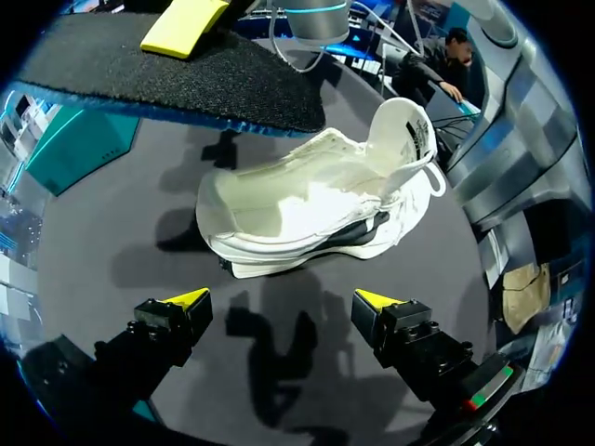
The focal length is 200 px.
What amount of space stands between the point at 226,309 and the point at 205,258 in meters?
0.064

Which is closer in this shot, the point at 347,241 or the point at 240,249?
the point at 240,249

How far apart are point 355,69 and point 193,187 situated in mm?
2729

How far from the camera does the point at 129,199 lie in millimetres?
231

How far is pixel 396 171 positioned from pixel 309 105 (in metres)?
0.069

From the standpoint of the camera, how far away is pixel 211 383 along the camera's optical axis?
0.507 ft

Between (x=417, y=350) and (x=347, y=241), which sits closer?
(x=417, y=350)

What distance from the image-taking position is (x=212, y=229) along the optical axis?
13.4 cm

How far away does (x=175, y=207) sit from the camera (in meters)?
0.234

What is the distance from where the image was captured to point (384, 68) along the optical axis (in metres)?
1.082

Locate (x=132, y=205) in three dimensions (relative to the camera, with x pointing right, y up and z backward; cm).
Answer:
(-24.3, 2.6, -22.8)

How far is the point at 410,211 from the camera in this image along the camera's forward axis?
20.1cm

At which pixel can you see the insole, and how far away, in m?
(167,74), 0.038 m

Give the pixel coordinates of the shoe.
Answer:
(307,209)

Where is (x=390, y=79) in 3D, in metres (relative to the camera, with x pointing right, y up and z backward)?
(0.840, 1.224, -1.191)

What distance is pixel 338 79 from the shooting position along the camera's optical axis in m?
0.416

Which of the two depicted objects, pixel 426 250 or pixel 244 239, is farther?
pixel 426 250

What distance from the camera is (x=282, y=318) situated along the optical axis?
19.7 cm

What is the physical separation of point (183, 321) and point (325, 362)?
18.2 cm
